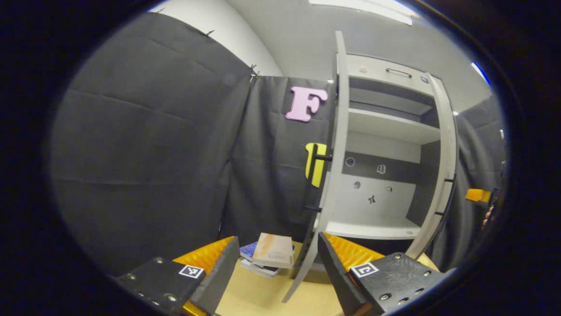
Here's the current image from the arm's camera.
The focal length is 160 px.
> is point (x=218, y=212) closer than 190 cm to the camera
yes
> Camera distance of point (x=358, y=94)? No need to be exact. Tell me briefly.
Seen from the camera, point (x=358, y=94) lies at a depth of 60 cm.
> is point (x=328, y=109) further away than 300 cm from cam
no
